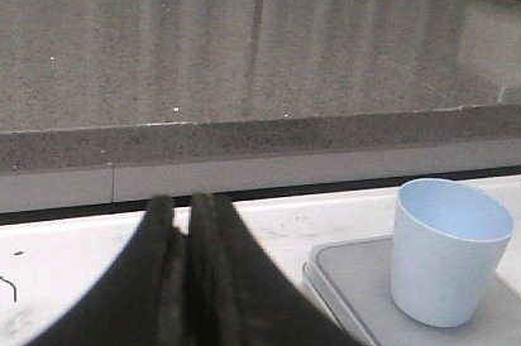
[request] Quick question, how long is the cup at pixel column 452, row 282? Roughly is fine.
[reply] approx. 10 centimeters
